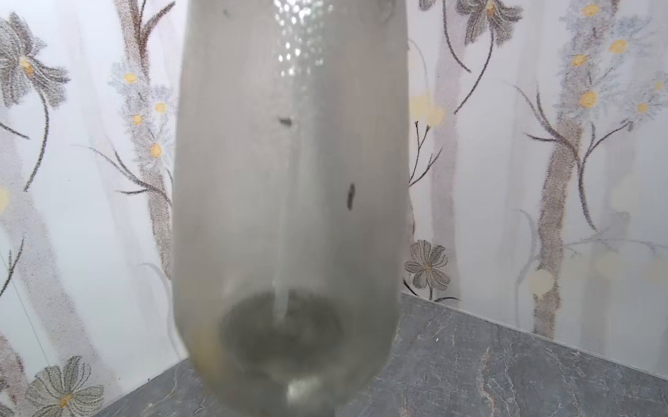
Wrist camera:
**Question:** Can you tell how far point (61, 48) is from the camera?
**Answer:** 0.480 m

**Question:** I'd like the distance from the camera to point (418, 315).
**Answer:** 0.692 m

**Question:** How far from the camera would you say point (516, 329) is?
**Answer:** 0.692 m

**Question:** How far away does point (532, 380) sit from the point where this was shot?
**Answer:** 0.528 m

**Question:** What's the range from the camera to point (574, 133)?
**Answer:** 0.587 m

**Question:** Is it point (86, 45) or point (414, 314) that's farther from the camera?
**Answer:** point (414, 314)

**Question:** Point (61, 48) from point (418, 315), distance?
**Answer:** 0.654 m

